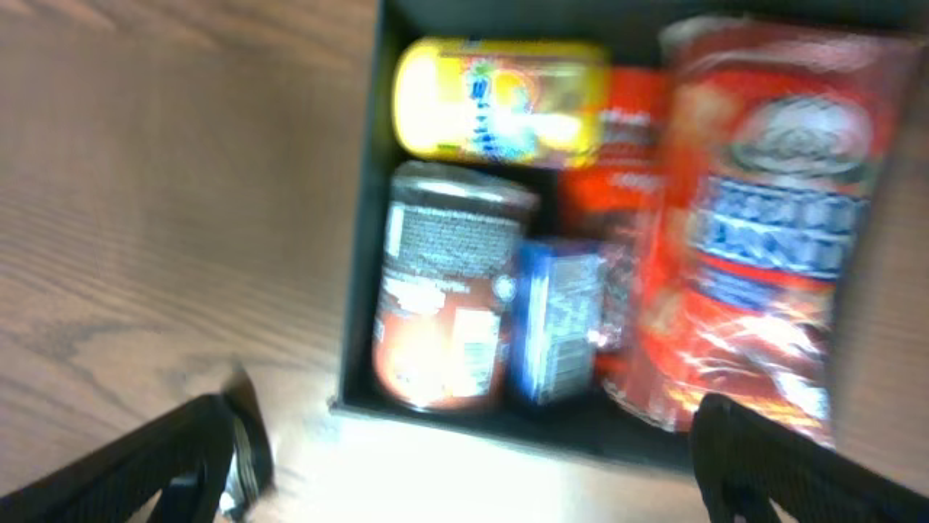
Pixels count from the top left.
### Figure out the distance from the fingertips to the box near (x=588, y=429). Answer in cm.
12.9cm

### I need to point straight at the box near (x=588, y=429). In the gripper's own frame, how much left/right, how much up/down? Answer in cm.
right: 5.5cm, then down: 8.1cm

